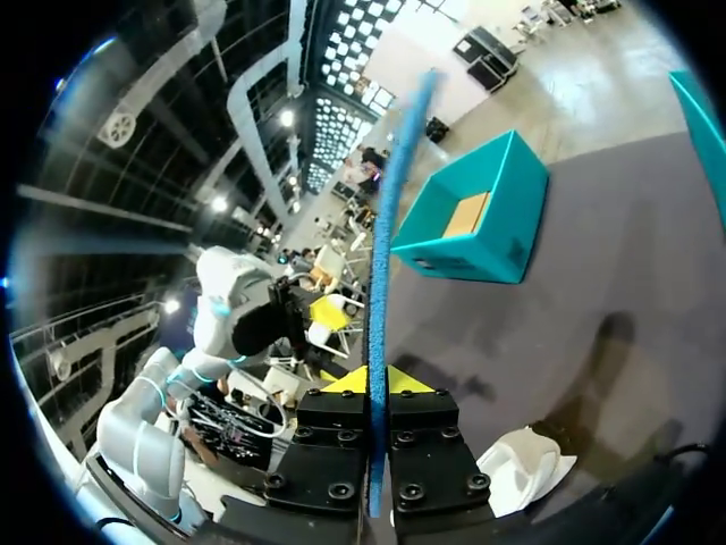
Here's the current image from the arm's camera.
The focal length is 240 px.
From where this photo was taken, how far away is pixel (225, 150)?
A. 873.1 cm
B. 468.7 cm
B.
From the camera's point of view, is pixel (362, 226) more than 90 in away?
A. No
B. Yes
B.
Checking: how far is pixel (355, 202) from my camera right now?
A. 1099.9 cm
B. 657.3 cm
B.
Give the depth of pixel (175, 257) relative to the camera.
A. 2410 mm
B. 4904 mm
B.
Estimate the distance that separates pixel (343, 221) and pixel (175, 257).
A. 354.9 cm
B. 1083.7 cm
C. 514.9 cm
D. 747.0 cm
C.
